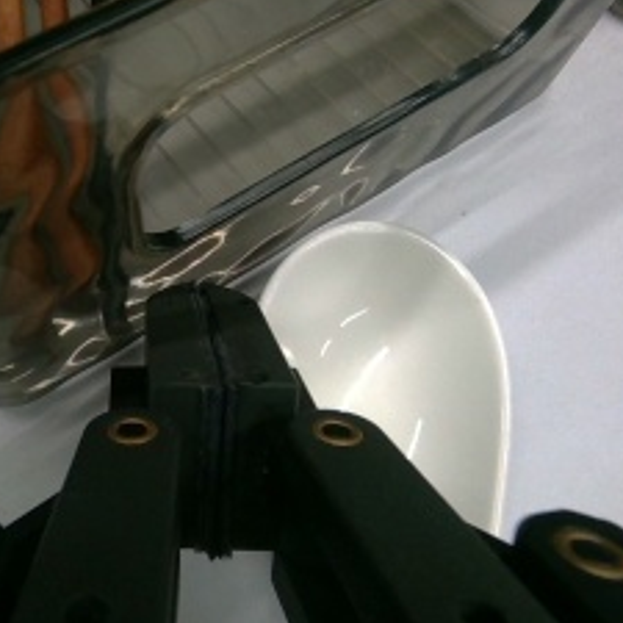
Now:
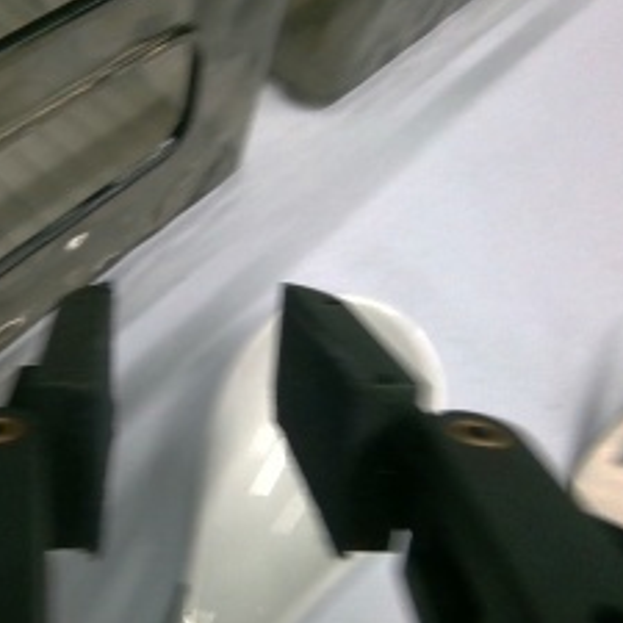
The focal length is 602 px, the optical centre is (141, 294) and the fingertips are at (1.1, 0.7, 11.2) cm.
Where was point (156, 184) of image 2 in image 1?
[469, 94]
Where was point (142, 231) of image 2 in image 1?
[431, 149]
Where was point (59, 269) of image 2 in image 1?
[346, 178]
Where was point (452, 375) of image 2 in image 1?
out of view
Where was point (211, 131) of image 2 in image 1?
[557, 33]
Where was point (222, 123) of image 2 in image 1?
[570, 26]
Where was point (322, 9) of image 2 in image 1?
out of view
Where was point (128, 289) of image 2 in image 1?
[402, 214]
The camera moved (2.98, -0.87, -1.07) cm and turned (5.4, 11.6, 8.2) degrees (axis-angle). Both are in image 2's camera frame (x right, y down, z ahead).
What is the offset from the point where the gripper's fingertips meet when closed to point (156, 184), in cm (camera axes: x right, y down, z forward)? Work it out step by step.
Same point in image 1: (469, 94)
Lens distortion: small
Corrected for the turn = (469, 94) rotated by (-5.4, -11.6, -8.2) degrees = (295, 136)
Shift in x = 295 - 156 = 139 px
Pixels from centre = 295 - 141 = 154 px
Depth = (focal length · move right - pixels from centre · move ahead) / shift = (602 · 2.98 - 154 · (-1.07)) / 139 = (1793.96 - (-164.78)) / 139 = 1958.74 / 139 = 14.1 cm
Right of the camera = (x - centre x) · depth / focal length = (156 - 141) · 14.1 / 602 = 0.4 cm
Down from the camera = (y - centre y) · depth / focal length = (184 - 294) · 14.1 / 602 = -2.6 cm
From the fingertips = (right, down, depth) - fingertips = (0.4, -2.6, 14.1) - (1.1, 0.7, 11.2) = (-0.7, -3.3, 2.9) cm
If I closed now, would that point be between the fingertips? no
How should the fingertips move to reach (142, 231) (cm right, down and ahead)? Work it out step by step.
Same point in image 1: (431, 149)
Lens distortion: small
Corrected for the turn = (431, 149) rotated by (-5.4, -11.6, -8.2) degrees = (272, 188)
Shift in x = 272 - 142 = 130 px
Pixels from centre = 272 - 141 = 131 px
Depth = (focal length · move right - pixels from centre · move ahead) / shift = (602 · 2.98 - 131 · (-1.07)) / 130 = (1793.96 - (-140.17)) / 130 = 1934.13 / 130 = 14.9 cm
Right of the camera = (x - centre x) · depth / focal length = (142 - 141) · 14.9 / 602 = 0.0 cm
Down from the camera = (y - centre y) · depth / focal length = (231 - 294) · 14.9 / 602 = -1.6 cm
From the fingertips = (right, down, depth) - fingertips = (0.0, -1.6, 14.9) - (1.1, 0.7, 11.2) = (-1.1, -2.3, 3.7) cm
If I closed now, would that point be between the fingertips? no
